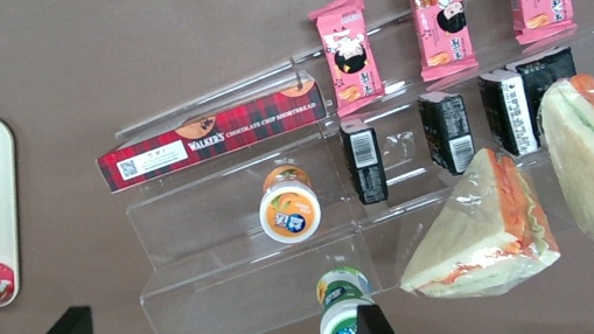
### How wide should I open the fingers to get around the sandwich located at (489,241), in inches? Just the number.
3.7

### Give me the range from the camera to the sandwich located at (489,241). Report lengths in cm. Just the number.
32.2

